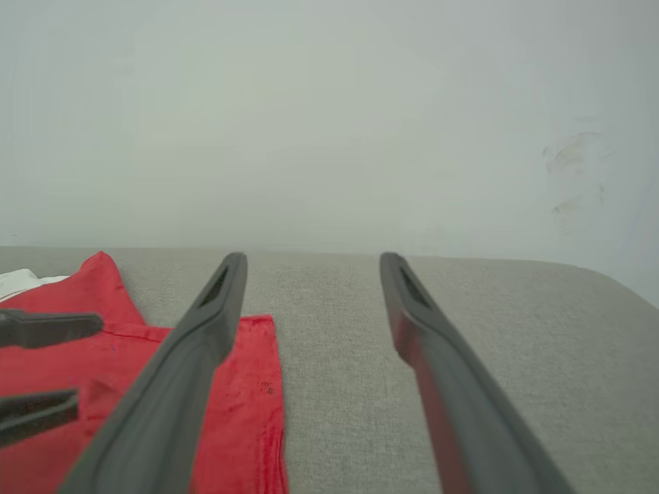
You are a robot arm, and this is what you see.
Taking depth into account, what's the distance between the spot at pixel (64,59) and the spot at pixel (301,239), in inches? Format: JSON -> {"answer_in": 20.2}
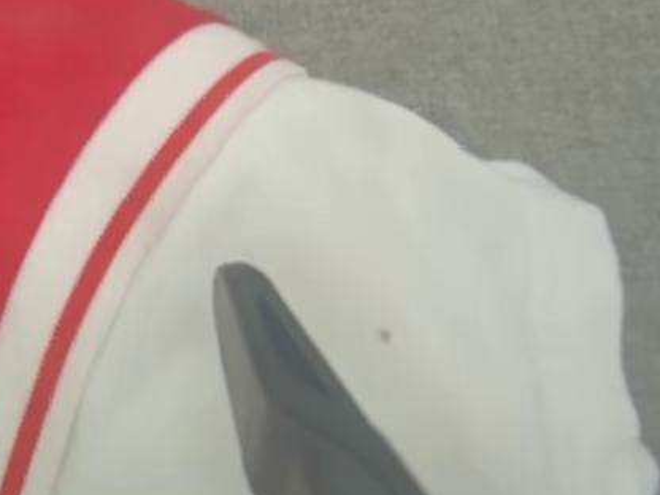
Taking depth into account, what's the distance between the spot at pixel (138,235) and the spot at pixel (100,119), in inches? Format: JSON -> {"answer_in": 0.9}
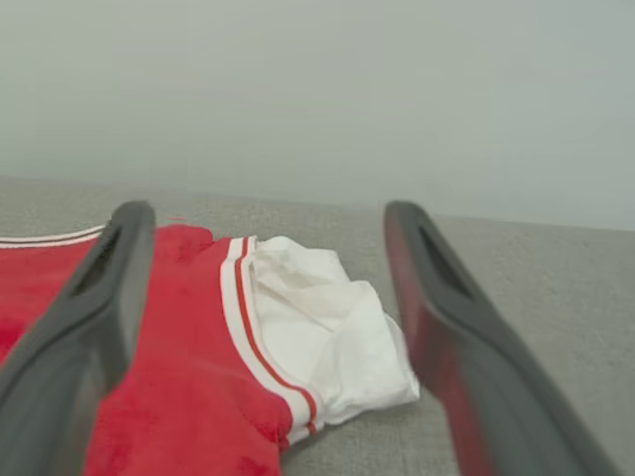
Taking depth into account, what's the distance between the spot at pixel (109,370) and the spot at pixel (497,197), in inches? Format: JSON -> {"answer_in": 22.8}
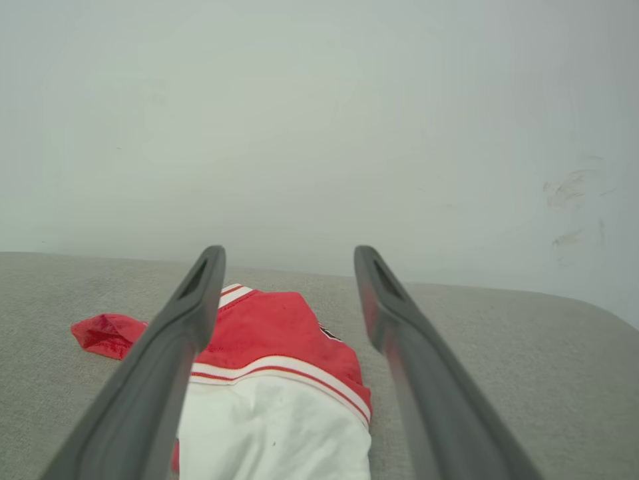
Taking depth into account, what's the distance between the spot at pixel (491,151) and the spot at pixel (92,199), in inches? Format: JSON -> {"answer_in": 30.9}
